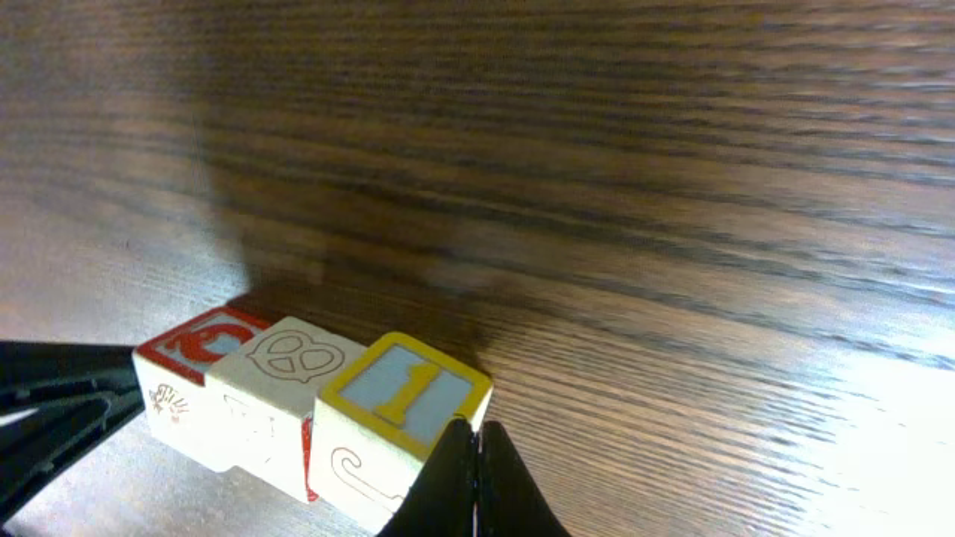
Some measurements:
How far is the yellow-topped block at (399, 391) from where the fingertips are? Round it. 2 centimetres
